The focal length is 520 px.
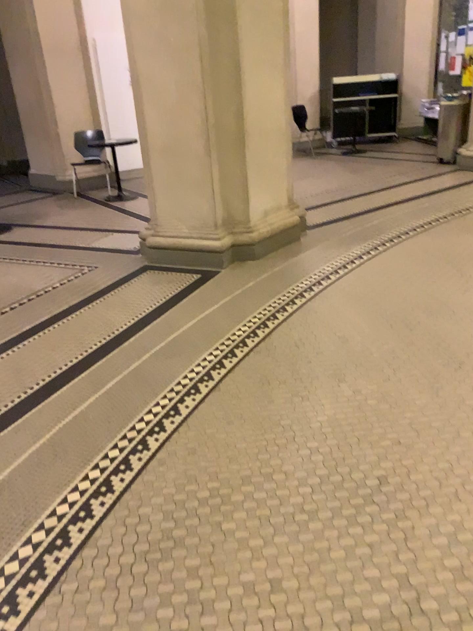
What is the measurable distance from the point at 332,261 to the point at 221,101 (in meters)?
1.43

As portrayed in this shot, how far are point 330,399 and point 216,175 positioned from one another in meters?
2.28

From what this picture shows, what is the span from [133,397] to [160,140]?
2201mm

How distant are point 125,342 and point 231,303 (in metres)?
0.74

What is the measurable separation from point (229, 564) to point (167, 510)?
310 mm

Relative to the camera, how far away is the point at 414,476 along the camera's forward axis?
5.96 feet

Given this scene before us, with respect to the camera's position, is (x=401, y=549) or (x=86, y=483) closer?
(x=401, y=549)

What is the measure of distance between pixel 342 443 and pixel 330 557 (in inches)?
20.7

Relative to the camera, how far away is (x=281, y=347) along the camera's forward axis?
2750mm

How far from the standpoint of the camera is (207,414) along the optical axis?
2.26 m

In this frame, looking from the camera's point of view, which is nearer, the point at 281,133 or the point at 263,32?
the point at 263,32

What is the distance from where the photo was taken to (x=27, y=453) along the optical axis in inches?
82.4

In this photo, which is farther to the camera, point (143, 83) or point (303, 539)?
point (143, 83)

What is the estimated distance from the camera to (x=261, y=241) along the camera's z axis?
14.1 ft

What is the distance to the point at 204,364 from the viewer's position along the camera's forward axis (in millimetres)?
2643

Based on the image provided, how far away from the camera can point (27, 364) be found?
109 inches

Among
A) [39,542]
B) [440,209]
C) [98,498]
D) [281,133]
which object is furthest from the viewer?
[440,209]

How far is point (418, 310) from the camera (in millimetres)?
3037

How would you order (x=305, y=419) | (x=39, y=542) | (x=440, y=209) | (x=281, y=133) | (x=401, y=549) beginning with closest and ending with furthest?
(x=401, y=549) < (x=39, y=542) < (x=305, y=419) < (x=281, y=133) < (x=440, y=209)

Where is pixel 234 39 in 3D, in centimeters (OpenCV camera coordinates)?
(-1, -189, 367)

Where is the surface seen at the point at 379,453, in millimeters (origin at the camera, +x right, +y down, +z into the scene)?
(534, 538, 1937)

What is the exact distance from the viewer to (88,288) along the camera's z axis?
12.3 feet

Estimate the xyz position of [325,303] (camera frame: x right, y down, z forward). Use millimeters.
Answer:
(555, -33, 3229)
